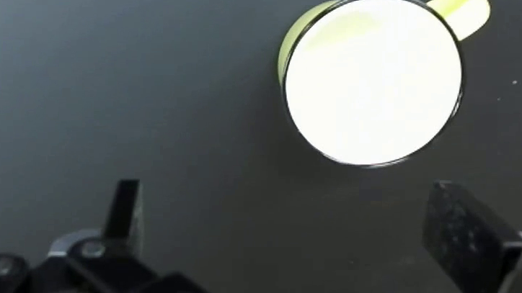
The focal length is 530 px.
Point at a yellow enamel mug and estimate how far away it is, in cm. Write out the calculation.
Location: (373, 83)
Opposite edges: (279, 84), (463, 76)
Size in pixels = √((463 - 279)² + (84 - 76)²) = 184 px
Real size ≈ 9.8 cm
Distance = focal length × real size / size in pixels = 530 × 9.8 / 184 = 28.2 cm
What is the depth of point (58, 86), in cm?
38.6
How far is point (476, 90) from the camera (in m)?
0.367
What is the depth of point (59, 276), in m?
0.113
